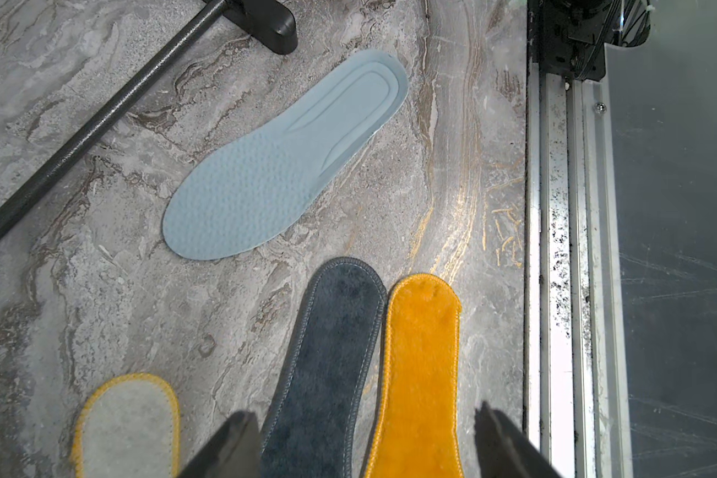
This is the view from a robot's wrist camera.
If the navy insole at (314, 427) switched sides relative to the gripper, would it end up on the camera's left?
no

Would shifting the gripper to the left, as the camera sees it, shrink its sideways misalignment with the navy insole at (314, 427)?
yes

